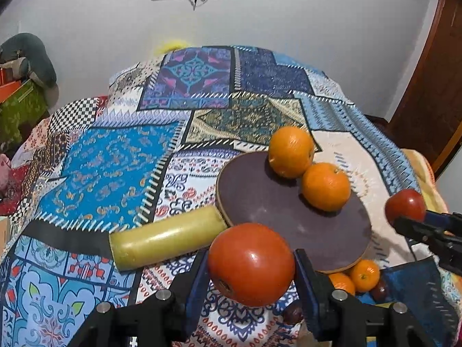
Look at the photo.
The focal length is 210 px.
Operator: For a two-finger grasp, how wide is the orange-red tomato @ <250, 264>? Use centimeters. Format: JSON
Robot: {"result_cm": 4.4}
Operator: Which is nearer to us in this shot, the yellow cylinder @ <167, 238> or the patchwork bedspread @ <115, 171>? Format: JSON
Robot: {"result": "yellow cylinder"}
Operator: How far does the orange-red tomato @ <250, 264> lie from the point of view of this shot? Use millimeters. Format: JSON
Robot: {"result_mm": 92}
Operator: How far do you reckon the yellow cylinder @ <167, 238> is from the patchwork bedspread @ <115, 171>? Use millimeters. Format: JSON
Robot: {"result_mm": 155}
